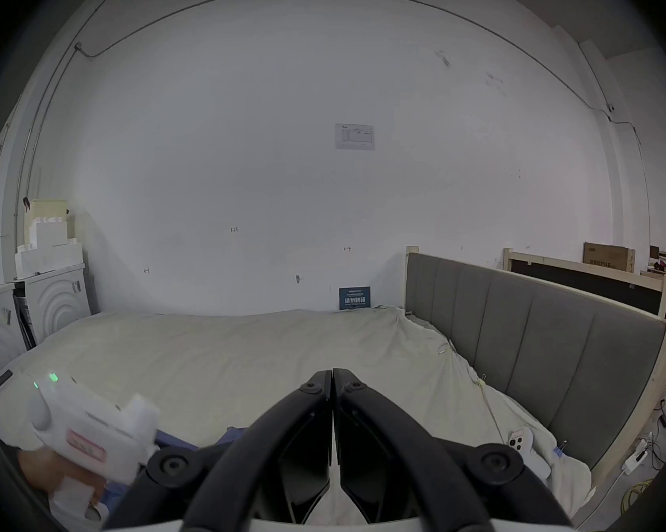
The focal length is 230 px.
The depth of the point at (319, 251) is 1217 mm.
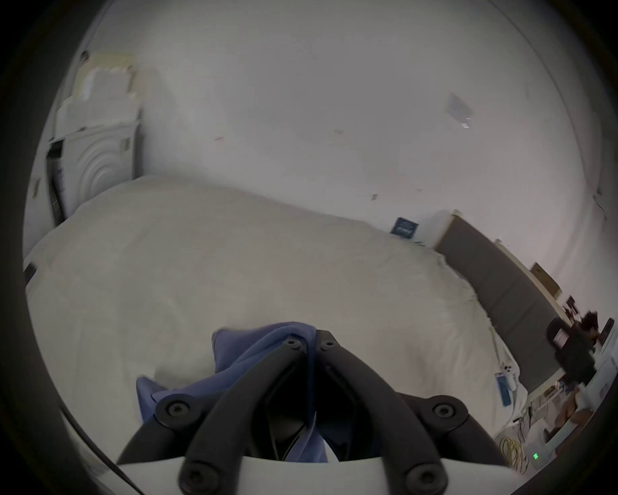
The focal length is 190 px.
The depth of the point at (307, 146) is 951 mm.
